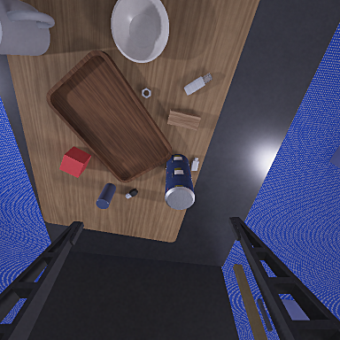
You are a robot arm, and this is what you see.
closest between the point at [9, 145] and the nut at [148, 90]: the nut at [148, 90]
depth reading for the plug at [198, 83]: 0.328 m
depth order the cylinder at [105, 195] vs the can at [179, 183] - farther: the cylinder
camera range gap the tray at [109, 118] over the bowl at [140, 28]: 0.077 m
nearer of the point at [4, 98] and the point at [134, 2]: the point at [134, 2]
the point at [127, 46] depth (from camera): 0.299 m
dist the plug at [198, 83] to the block at [183, 119]: 0.069 m
estimated depth of the block at [183, 119]: 0.357 m
